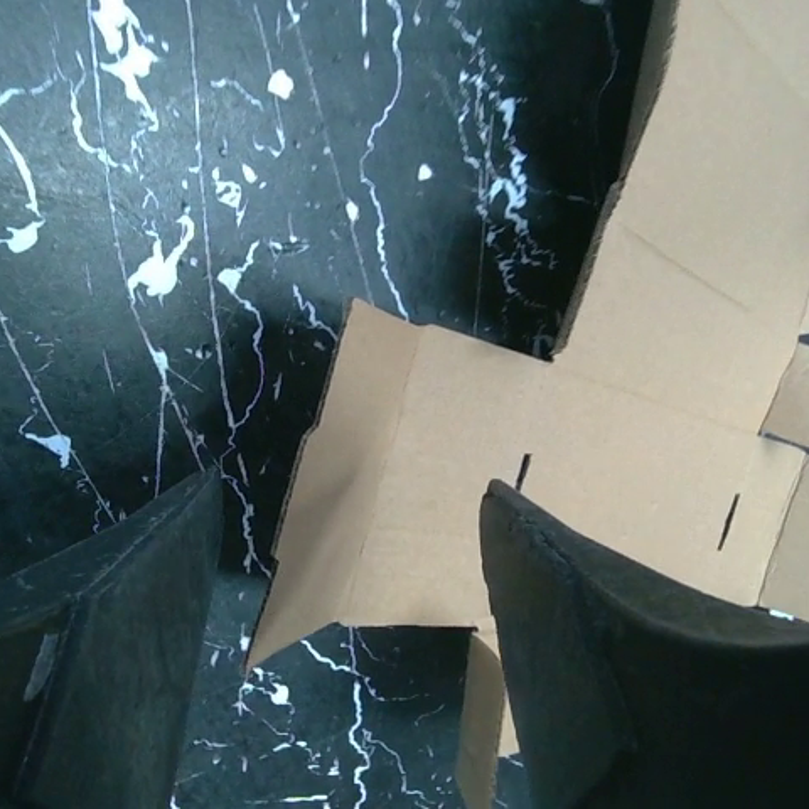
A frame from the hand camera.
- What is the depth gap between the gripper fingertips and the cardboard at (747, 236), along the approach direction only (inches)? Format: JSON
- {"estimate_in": 5.7}
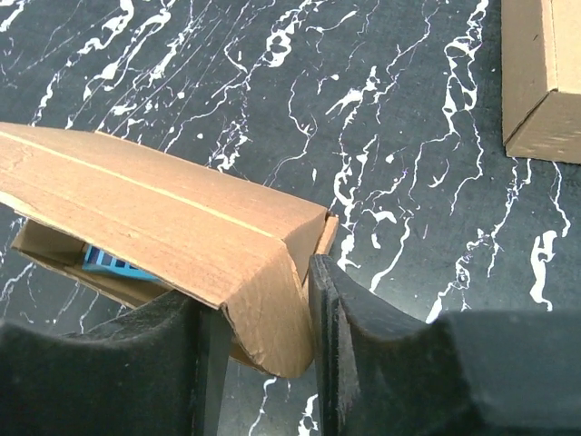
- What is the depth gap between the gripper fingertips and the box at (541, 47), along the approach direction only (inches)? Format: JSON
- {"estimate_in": 5.8}
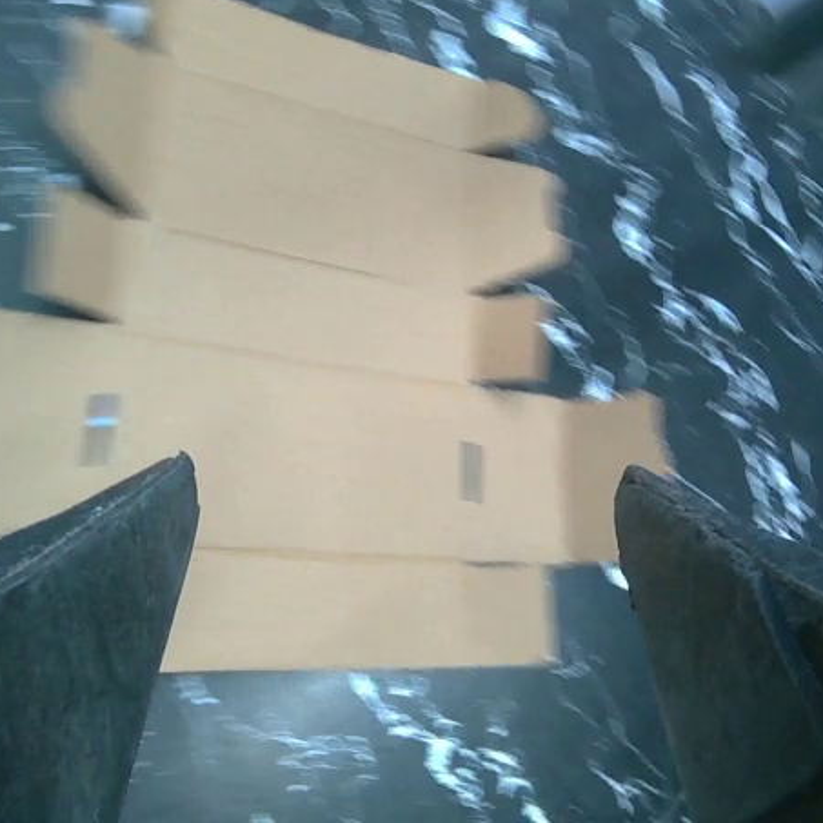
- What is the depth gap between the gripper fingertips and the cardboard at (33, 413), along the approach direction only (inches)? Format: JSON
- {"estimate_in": 3.9}
